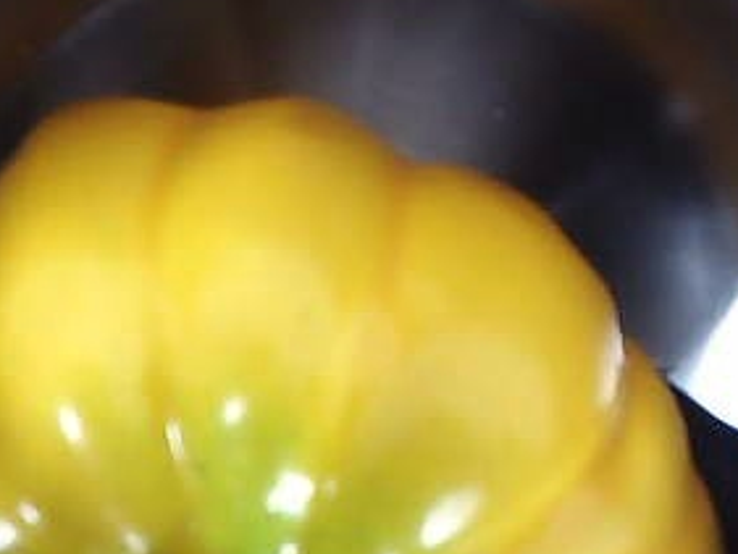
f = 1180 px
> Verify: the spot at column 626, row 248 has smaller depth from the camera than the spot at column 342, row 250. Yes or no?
No
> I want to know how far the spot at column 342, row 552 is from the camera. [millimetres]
Roughly 80mm.
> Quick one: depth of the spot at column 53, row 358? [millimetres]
The spot at column 53, row 358 sits about 79mm away.
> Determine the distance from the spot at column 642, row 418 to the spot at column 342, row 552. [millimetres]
Just about 26mm.
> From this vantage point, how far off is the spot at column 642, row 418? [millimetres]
Estimated at 93mm.
